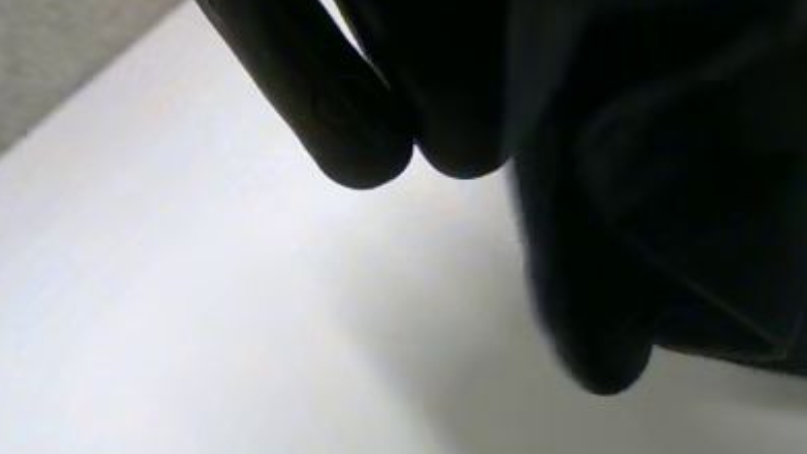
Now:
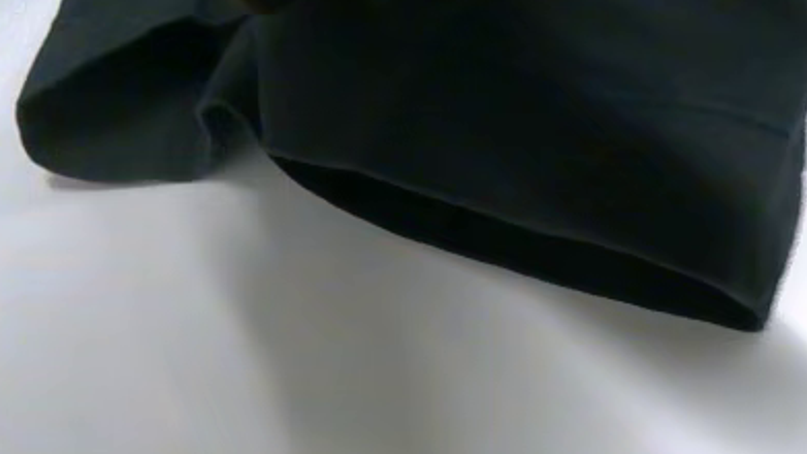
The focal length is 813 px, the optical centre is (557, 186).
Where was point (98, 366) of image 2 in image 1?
out of view
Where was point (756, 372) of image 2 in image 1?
out of view
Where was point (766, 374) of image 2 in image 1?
out of view
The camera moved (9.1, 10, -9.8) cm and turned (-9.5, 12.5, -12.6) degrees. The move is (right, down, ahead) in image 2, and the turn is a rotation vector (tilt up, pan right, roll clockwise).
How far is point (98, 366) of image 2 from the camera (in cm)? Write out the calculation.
In image 1: out of view, so can't triangulate
Estimated depth ≈ 30.8 cm
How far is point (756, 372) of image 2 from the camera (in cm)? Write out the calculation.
In image 1: out of view, so can't triangulate
Estimated depth ≈ 32.5 cm
